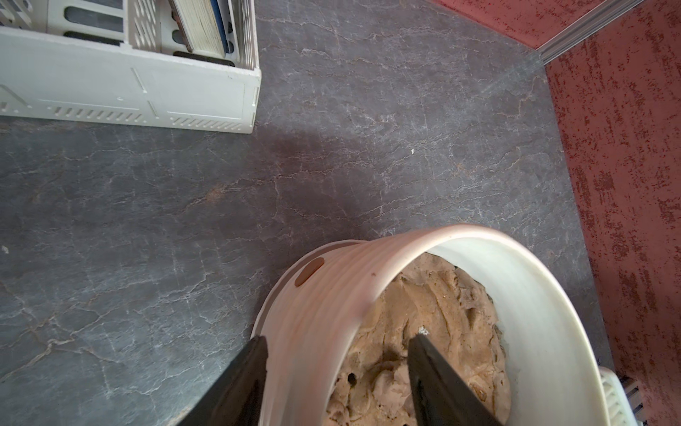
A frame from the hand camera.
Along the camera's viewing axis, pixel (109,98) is 7.3 in out.
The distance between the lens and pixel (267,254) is 9.8 in.
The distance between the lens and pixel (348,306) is 3.7 in.
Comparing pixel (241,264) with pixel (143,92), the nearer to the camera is pixel (143,92).
